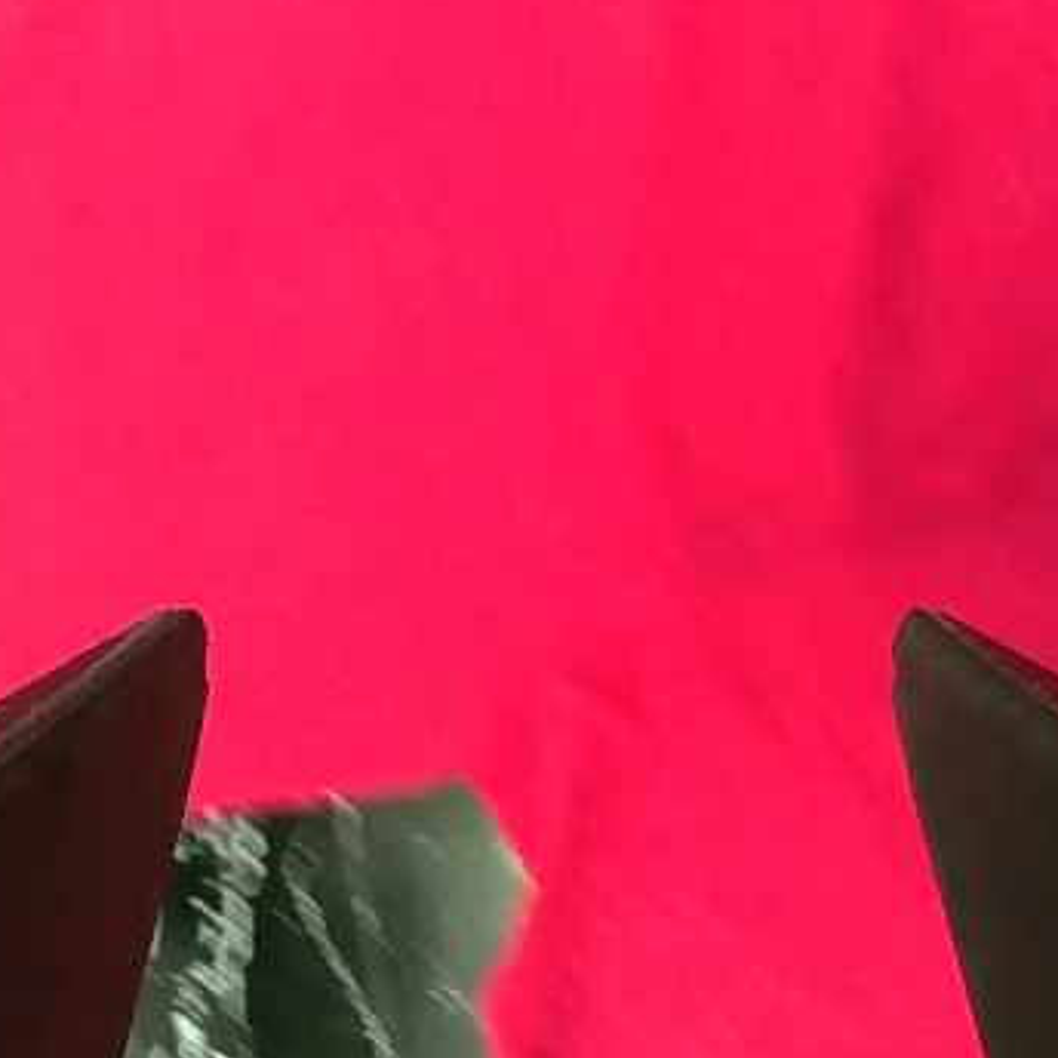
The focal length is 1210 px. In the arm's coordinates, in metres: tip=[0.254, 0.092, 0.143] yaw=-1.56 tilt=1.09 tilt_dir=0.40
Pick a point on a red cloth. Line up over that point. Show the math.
Red cloth: pixel (542, 229)
Spot straight below the gripper: (896, 624)
Gap right in the image ≈ -0.084 m
Gap up in the image ≈ 0.096 m
Image right, in the arm's axes = (cos(yaw), sin(yaw)) = (cos(-1.56), sin(-1.56)) = (0.011, -1.000)
Image up, in the arm's axes = (-sin(yaw), cos(yaw)) = (1.000, 0.011)
Move = gap right * image right + gap up * image up = -0.084 * (0.011, -1.000) + 0.096 * (1.000, 0.011) = (0.095, 0.085) m
Goal = tip + move = (0.254, 0.092) + (0.095, 0.085) = (0.349, 0.177) m
Distance to move = sqrt(0.095^2 + 0.085^2) = 0.127 m
Lined up already (within 0.02 m)? 0.127 >= 0.02, so no
